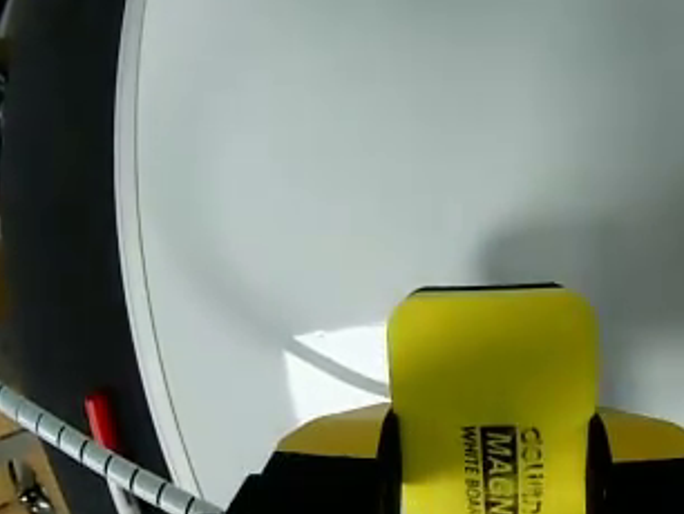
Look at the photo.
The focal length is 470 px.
How much is the distance from point (x=631, y=94) to the eraser located at (x=490, y=425)?
13.5cm
Depth of point (x=285, y=410) from the viewer?
19.7cm
What's the z-distance of point (x=459, y=251) from the camera?
16.9cm
Can you tell how far the eraser located at (x=490, y=425) is from the camera?
9.3cm
Let me know whether point (x=602, y=322) is farther from the camera than 10cm. Yes or no?
Yes
Report the depth value at point (x=412, y=235).
17.5cm
